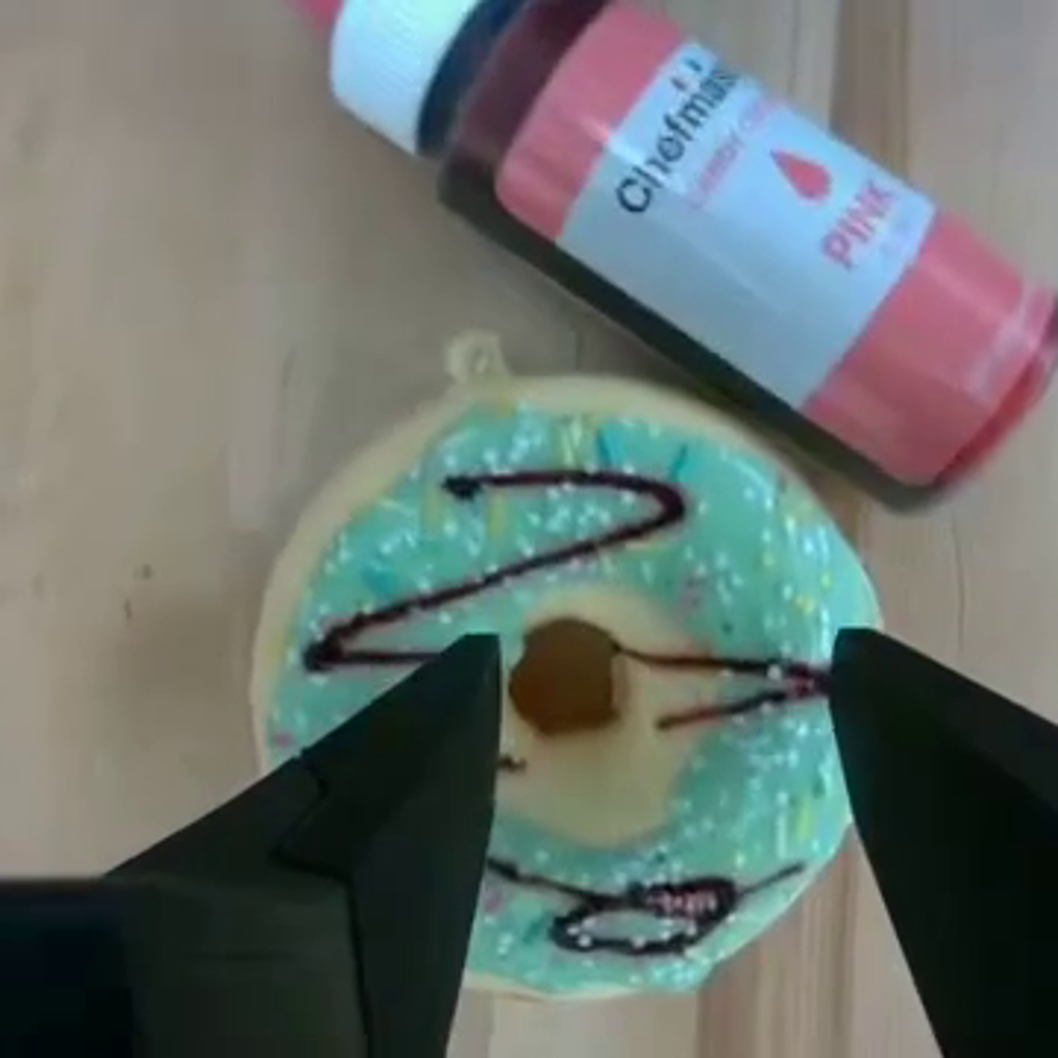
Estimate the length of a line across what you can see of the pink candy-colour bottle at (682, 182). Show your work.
Actual size ≈ 3.1 cm
Edge pixels: (598, 306), (750, 83)
Size in pixels = √((750 − 598)² + (306 − 83)²) = 270 px
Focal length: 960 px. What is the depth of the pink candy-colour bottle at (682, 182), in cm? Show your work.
Depth = focal length × actual size ÷ size in pixels = 960 × 3.1 ÷ 270 = 11.0 cm
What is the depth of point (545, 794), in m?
0.12
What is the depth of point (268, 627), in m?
0.12
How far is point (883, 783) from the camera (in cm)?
9.2
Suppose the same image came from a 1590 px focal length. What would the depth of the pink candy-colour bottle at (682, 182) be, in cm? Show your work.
Depth = focal length × actual size ÷ size in pixels = 1590 × 3.1 ÷ 270 = 18.3 cm
